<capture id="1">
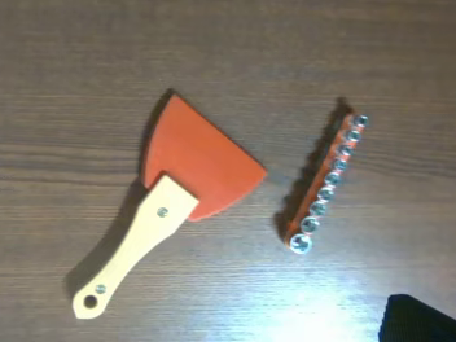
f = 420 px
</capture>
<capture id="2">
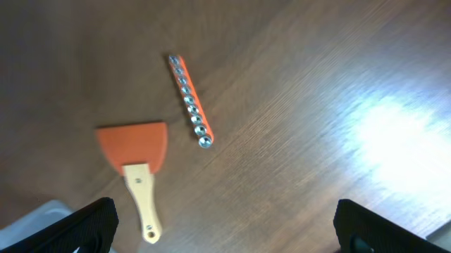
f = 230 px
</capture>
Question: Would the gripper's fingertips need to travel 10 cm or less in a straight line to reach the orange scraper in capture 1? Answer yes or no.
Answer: No.

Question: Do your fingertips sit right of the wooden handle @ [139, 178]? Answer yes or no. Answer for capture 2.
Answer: Yes.

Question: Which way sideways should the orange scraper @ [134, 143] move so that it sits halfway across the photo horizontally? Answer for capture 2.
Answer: Right.

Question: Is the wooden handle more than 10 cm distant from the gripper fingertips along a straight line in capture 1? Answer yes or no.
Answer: Yes.

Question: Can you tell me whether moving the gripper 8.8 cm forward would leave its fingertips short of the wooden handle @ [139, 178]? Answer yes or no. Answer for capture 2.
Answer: Yes.

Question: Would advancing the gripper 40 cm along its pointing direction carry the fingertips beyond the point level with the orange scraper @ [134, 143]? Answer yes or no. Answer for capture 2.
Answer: Yes.

